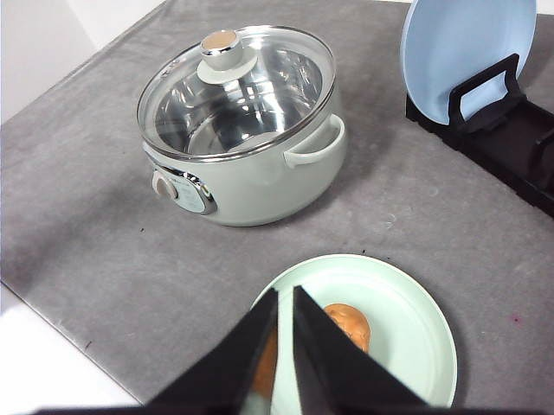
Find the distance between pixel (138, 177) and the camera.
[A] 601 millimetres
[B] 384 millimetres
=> [A] 601 millimetres
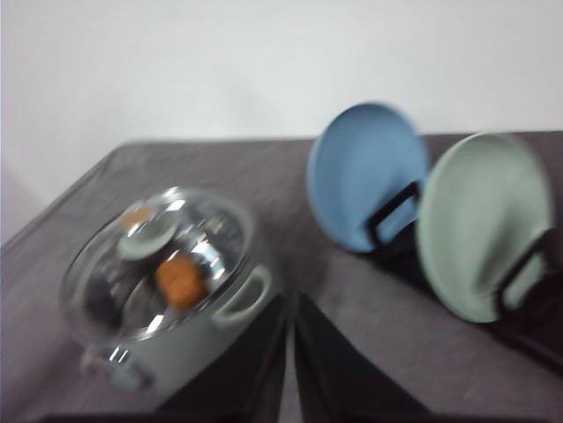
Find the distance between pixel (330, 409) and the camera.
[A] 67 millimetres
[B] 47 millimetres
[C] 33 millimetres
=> [A] 67 millimetres
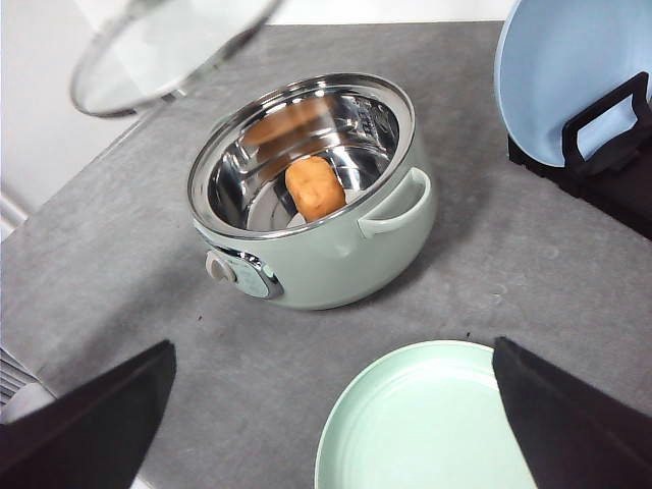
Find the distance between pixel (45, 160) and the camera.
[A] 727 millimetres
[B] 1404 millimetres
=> [B] 1404 millimetres
